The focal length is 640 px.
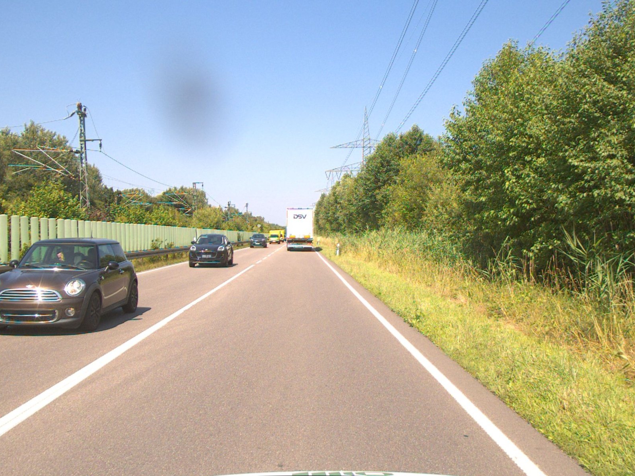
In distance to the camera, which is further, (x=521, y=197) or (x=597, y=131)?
(x=521, y=197)

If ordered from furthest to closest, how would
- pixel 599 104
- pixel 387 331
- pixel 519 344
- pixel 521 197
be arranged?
pixel 521 197 > pixel 599 104 > pixel 387 331 > pixel 519 344

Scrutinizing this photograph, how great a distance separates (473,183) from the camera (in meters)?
21.6

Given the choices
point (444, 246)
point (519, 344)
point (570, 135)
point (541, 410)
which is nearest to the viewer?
point (541, 410)

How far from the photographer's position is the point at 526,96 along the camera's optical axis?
1845 cm

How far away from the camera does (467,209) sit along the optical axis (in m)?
24.4

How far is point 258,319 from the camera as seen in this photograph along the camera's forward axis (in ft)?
38.5

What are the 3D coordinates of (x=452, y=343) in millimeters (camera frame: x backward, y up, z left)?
(-8773, -1375, -1836)

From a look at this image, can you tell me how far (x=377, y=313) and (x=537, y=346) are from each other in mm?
4038

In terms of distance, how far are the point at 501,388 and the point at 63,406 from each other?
412 cm

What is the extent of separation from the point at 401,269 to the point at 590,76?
42.7ft

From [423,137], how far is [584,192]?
116ft

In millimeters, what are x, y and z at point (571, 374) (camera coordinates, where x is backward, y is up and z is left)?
(-6986, -1405, -2754)

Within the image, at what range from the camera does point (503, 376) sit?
7.00 metres

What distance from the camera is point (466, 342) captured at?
28.5 ft

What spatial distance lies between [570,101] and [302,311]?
24.7 feet

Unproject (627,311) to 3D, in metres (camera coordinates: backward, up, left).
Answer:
(-7.94, -0.86, -3.82)

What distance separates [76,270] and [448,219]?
1998cm

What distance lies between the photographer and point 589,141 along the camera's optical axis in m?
13.5

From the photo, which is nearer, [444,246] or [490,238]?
[490,238]

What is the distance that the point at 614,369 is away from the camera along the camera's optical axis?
774 centimetres

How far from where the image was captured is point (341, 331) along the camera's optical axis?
10.4m

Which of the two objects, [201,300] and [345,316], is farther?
[201,300]
